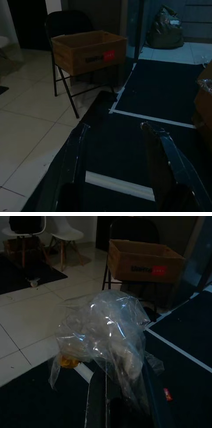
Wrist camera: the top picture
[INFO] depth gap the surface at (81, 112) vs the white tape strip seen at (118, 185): 56.6 cm
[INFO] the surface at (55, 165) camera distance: 7.3 cm
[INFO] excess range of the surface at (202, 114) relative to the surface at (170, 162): 113.5 cm
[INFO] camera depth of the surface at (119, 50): 128.2 cm
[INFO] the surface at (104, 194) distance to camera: 92.1 cm
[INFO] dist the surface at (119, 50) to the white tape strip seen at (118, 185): 87.8 cm
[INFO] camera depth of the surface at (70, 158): 7.3 cm
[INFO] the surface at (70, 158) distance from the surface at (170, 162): 4.0 cm
